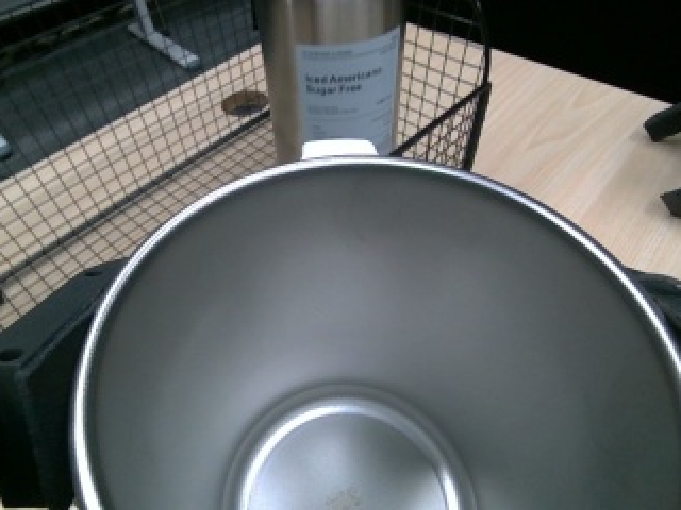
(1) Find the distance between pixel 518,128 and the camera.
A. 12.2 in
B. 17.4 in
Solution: B
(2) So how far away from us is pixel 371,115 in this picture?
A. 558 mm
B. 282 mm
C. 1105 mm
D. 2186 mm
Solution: B
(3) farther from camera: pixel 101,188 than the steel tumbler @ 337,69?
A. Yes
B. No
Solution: A
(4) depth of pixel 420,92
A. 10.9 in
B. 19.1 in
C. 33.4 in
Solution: B
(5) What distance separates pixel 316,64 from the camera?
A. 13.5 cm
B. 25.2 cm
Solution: B
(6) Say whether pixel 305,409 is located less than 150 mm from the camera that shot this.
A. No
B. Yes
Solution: B
